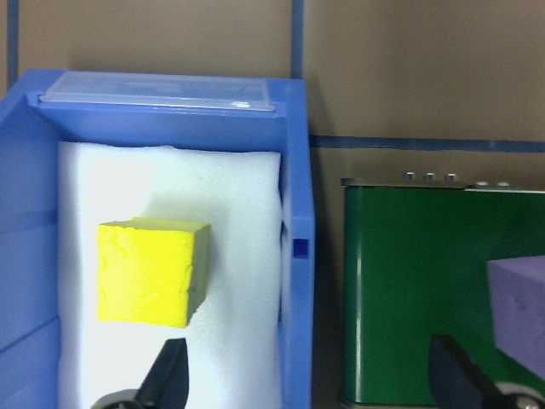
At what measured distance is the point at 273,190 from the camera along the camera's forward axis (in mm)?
265

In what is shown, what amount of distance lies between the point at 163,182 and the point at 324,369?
18.8cm

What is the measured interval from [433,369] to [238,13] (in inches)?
10.96

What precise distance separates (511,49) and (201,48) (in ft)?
0.78

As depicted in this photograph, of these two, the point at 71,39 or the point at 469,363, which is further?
the point at 71,39

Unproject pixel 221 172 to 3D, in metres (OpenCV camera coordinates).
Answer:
(-0.037, -0.022, 0.268)

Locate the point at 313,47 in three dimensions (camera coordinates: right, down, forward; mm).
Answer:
(29, -120, 299)

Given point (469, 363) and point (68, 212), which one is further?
point (68, 212)

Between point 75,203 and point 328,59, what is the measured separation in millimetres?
211

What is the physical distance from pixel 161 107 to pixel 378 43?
0.17 m

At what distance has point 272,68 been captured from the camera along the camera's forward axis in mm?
301

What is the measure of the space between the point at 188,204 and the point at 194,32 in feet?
0.45

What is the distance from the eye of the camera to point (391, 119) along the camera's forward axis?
0.30 m

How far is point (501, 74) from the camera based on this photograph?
11.82 inches

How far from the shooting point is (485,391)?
0.11 m

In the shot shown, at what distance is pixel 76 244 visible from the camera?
0.27 meters

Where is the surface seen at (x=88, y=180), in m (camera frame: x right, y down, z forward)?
(-0.129, -0.017, 0.270)

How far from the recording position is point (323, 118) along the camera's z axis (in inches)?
11.79

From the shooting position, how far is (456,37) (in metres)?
0.30

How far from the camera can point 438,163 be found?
0.30 meters

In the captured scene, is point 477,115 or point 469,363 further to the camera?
point 477,115
